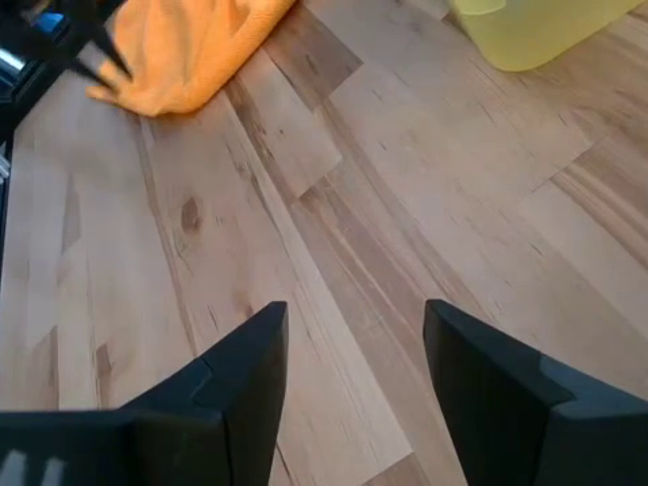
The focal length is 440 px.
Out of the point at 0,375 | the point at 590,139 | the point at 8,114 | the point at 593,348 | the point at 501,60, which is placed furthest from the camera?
the point at 8,114

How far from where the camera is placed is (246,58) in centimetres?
34.1

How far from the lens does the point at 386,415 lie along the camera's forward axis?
17.8 centimetres

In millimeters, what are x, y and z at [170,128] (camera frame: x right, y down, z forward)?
(-130, -97, 369)

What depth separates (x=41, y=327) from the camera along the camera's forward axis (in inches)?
14.25

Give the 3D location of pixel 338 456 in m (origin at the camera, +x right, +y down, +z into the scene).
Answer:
(0.006, 0.090, 0.183)

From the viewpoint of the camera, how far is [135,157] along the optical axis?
0.383m

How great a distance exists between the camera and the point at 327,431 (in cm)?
19.0

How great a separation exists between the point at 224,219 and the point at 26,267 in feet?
0.894

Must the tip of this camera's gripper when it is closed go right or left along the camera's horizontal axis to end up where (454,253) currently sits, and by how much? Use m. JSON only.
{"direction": "right", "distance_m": 0.047}

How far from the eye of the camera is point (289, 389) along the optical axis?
0.208 metres

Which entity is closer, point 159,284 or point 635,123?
point 635,123

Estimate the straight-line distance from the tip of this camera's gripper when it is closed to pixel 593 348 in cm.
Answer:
9.3

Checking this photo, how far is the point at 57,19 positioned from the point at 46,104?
337mm

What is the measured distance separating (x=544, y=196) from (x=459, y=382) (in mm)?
121

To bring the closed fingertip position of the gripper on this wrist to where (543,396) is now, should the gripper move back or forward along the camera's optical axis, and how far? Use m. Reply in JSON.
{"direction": "back", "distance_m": 0.048}

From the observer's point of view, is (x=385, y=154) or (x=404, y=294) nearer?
(x=404, y=294)

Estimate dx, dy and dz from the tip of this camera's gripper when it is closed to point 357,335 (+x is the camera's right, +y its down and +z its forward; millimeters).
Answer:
(6, 23, 90)

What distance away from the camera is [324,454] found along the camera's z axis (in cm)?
18.6

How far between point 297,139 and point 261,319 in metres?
0.199

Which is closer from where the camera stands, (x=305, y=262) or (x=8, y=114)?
(x=305, y=262)

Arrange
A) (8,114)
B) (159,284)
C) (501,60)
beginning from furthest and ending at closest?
1. (8,114)
2. (159,284)
3. (501,60)

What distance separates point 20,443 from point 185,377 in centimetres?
3.2

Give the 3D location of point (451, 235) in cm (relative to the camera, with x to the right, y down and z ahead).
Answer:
(5.6, -0.3, 19.3)

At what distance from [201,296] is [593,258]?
0.206 metres

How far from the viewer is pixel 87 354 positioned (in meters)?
0.310

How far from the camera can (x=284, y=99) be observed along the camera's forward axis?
0.297 m
